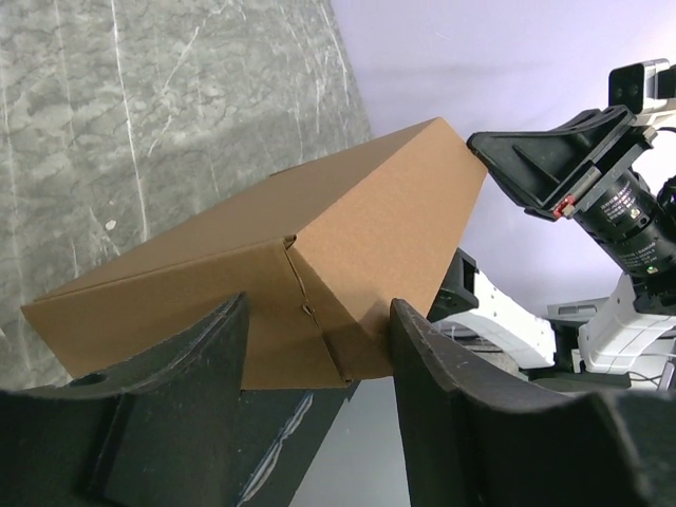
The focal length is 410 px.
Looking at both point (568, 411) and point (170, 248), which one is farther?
point (170, 248)

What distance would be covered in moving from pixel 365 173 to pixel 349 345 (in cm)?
8.9

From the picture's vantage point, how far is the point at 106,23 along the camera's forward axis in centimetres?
29.3

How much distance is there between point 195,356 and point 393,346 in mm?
68

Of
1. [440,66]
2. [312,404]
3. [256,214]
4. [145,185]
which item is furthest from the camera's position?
[440,66]

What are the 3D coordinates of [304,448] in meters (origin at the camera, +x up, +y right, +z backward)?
(-0.188, -0.031, -0.402)

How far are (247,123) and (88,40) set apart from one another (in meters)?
0.158

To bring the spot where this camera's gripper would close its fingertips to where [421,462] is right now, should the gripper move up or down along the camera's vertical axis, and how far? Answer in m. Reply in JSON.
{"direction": "down", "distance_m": 0.029}

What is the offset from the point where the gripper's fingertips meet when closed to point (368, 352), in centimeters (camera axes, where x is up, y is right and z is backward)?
(-1.5, 1.7, 1.0)

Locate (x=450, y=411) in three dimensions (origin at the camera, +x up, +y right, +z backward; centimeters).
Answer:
(-2.6, 1.9, -6.9)

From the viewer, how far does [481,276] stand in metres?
0.498

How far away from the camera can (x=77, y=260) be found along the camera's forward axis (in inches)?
9.87

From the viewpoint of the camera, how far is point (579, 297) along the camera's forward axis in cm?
75.0

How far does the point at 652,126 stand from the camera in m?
0.334

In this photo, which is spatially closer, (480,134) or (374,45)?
(480,134)

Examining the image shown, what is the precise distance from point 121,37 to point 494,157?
0.982 feet

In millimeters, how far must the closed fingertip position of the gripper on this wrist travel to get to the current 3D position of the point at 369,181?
67

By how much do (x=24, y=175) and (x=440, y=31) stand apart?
0.604 meters

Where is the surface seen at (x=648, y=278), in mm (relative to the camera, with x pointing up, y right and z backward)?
(-21, 289, -379)

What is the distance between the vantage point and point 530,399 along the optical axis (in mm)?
63

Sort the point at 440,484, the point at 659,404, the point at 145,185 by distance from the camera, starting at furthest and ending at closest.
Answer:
the point at 145,185 → the point at 440,484 → the point at 659,404

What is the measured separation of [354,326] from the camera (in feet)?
0.449

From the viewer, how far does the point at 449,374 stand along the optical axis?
0.265 ft

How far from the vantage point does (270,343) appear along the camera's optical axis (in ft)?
0.508

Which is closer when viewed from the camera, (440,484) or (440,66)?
(440,484)

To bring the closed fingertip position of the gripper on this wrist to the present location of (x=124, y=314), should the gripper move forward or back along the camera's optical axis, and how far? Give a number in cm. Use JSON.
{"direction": "forward", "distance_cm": 3.4}

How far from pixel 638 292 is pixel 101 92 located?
507mm
